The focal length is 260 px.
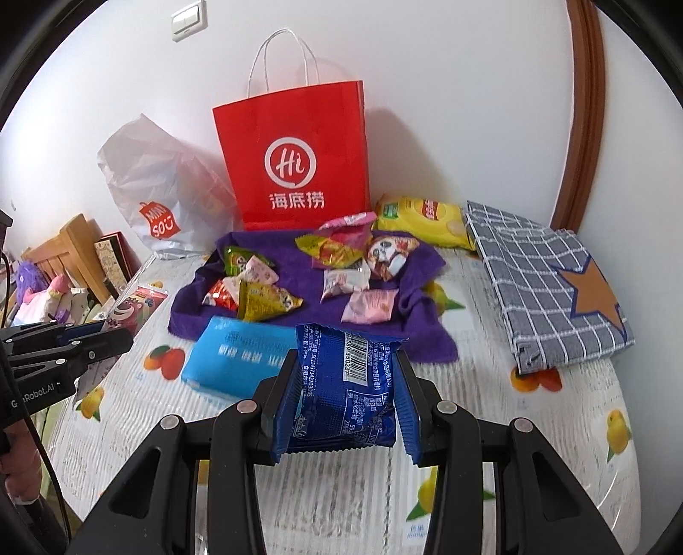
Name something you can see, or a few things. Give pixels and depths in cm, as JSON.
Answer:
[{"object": "tissue box", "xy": [239, 359], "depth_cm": 23.0}, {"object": "folded grey checked cloth", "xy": [547, 282], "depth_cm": 33.0}, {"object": "blue snack packet", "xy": [346, 384], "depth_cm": 10.3}, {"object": "yellow chip bag", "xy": [423, 218], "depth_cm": 43.0}]

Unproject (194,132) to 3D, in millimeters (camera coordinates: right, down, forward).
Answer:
(-331, -342, 421)

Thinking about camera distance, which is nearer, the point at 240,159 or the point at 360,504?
the point at 360,504

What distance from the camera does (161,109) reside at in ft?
1.22

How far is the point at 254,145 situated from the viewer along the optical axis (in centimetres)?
34.0

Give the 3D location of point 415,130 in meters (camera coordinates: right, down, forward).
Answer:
(0.127, -0.295, 0.410)

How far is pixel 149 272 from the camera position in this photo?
1.490 feet

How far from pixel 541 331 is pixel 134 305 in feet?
1.39

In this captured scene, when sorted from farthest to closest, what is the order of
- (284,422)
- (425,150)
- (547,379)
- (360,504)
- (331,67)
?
1. (425,150)
2. (331,67)
3. (547,379)
4. (360,504)
5. (284,422)

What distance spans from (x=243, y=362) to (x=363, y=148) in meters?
0.31

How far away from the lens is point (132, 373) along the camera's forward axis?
0.907 feet

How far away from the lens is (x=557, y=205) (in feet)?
1.44

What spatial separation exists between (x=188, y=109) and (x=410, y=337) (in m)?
0.60

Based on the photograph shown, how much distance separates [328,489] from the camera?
0.19 meters

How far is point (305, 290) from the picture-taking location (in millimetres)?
373

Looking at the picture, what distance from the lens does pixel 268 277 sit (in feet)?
1.25

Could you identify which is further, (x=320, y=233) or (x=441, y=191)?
(x=441, y=191)

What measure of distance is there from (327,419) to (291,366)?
1.03 inches
